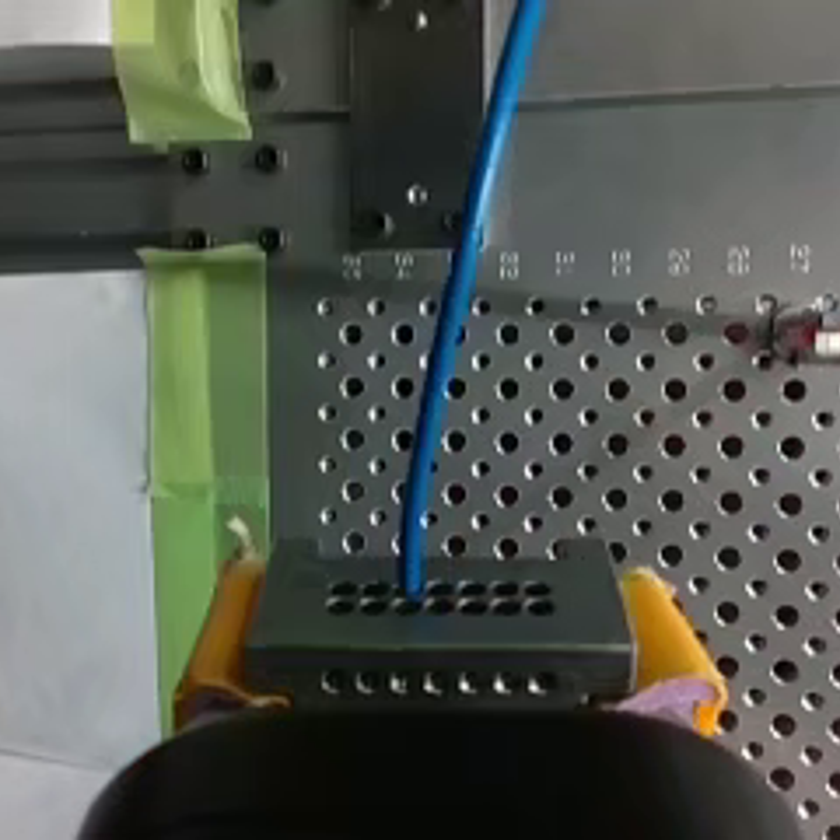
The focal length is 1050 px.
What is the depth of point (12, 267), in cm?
43.3
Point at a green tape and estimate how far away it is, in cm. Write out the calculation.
Position in the image: (176, 36)
Edge pixels: (119, 75), (241, 64)
Span in pixels = √((241 - 119)² + (75 - 64)²) = 122 px
True span ≈ 4.7 cm
Distance = focal length · true span / span in pixels = 1050 · 4.7 / 122 = 40.5 cm
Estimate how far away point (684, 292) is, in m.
0.37
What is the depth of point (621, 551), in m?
0.40
